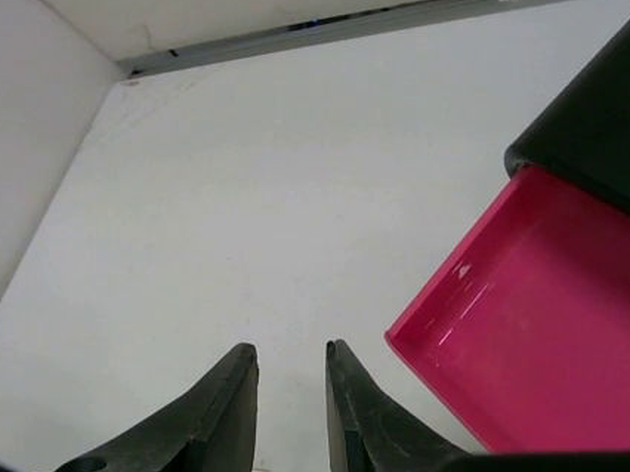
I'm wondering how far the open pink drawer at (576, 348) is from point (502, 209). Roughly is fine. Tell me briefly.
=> 7 centimetres or so.
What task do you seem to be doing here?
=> Possibly opening or closing a drawer
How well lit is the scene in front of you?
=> It is fairly evenly lit, with a few small bright reflections on the glossy surface.
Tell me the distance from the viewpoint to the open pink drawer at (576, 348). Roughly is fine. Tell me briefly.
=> Maybe 25 centimetres.
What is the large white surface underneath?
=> The pink drawer-like container
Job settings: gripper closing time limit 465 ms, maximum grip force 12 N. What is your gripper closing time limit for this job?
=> 465 ms
